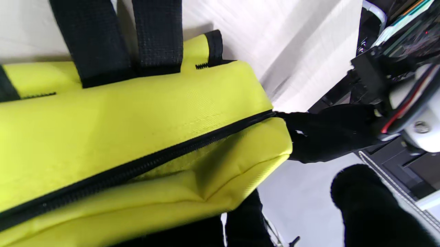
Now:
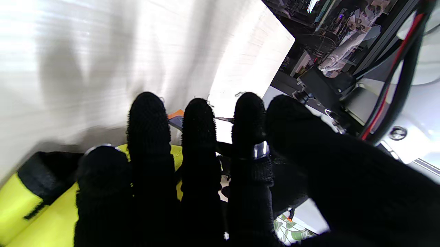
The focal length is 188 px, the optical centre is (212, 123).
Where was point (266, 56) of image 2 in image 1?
[330, 65]
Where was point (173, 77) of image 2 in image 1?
[280, 20]
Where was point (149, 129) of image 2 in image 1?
moved
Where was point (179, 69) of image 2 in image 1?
[288, 14]
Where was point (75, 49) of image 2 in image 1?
out of view
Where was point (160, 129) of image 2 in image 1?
moved
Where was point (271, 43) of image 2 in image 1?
[341, 51]
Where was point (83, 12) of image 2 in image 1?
out of view
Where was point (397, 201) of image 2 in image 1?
on the gripper
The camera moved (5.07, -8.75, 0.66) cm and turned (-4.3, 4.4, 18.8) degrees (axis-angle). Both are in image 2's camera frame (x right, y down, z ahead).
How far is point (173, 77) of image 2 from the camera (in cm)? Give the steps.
Same point in image 1: (280, 20)
Lens distortion: small
Without the rotation = (280, 20) rotated by (4.3, -4.4, -18.8) degrees = (227, -12)
Parallax in y = -12 - 77 = -89 px
Pixels from centre = -12 - 123 = -135 px
Depth = (focal length * move down - pixels from centre * move ahead) / parallax = (188 * (-8.75) - (-135) * 0.66) / (-89) = (-1645 - (-89.1)) / (-89) = -1555.9 / (-89) = 17.5 cm
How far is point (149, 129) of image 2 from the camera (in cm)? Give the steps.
Same point in image 1: it moved, so can't triangulate
Depth by eye: about 8.1 cm
